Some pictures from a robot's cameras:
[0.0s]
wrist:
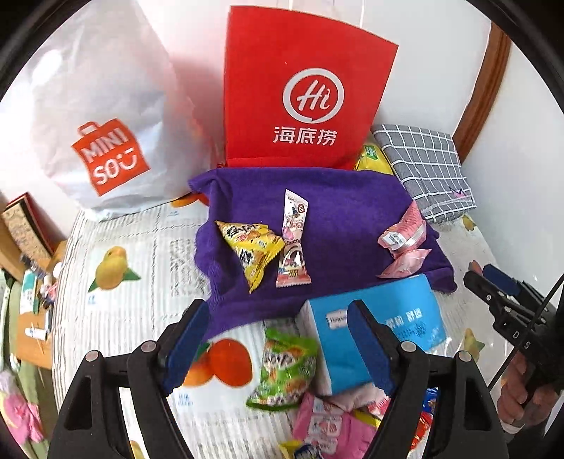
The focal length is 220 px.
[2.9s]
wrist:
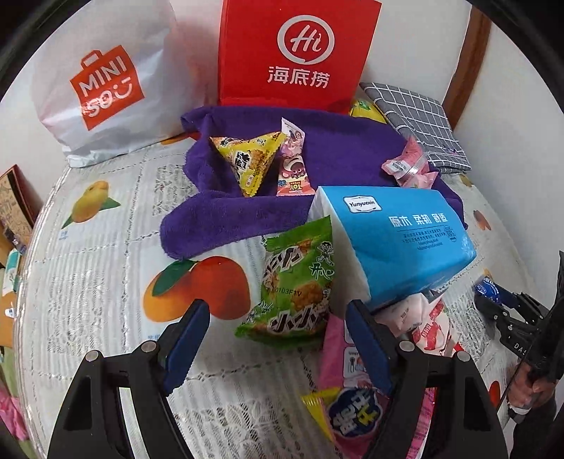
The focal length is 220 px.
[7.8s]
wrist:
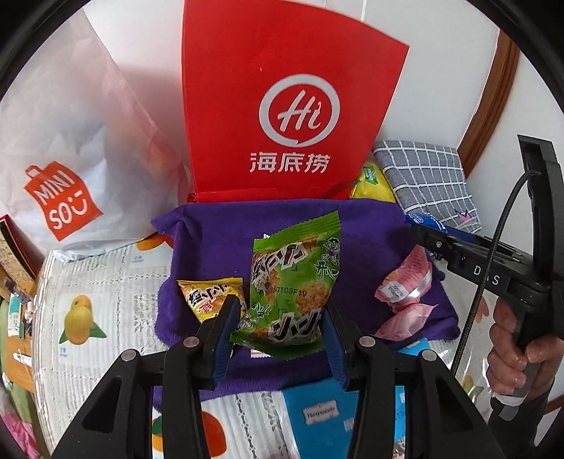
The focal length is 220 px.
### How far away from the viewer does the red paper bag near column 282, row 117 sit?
7.3 inches

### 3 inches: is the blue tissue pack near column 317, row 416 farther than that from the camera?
yes

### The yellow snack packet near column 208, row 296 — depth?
7.1 inches

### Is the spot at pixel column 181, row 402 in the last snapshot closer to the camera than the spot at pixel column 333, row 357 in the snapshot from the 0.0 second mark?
yes

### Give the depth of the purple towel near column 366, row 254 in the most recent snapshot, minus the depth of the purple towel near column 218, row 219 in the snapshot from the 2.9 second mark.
5.1 inches

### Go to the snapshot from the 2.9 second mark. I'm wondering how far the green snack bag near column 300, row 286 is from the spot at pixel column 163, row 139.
11.2 inches

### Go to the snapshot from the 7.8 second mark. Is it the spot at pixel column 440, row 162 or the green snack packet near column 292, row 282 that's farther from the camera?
the spot at pixel column 440, row 162

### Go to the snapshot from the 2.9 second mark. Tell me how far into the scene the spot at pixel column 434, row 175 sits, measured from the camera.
8.1 inches

